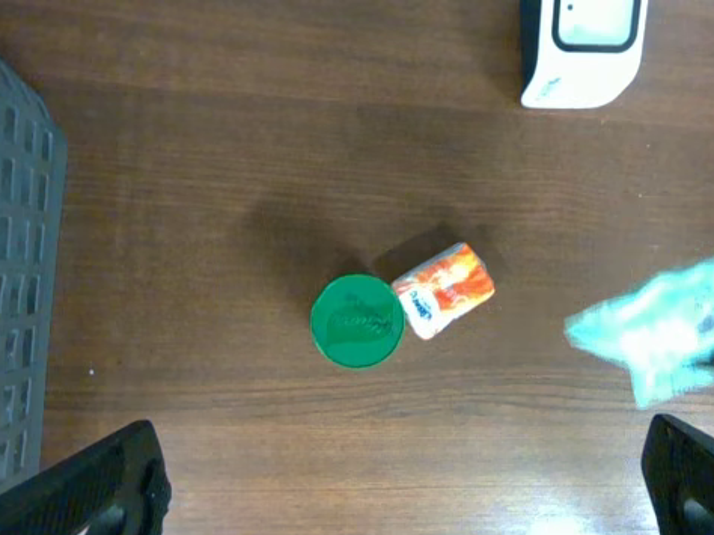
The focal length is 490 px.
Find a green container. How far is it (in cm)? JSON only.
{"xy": [356, 311], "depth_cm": 34.0}
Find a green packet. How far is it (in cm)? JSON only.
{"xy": [657, 330], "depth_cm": 26.7}
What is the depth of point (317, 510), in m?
0.412
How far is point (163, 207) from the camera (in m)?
0.403
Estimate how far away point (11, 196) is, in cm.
30.4
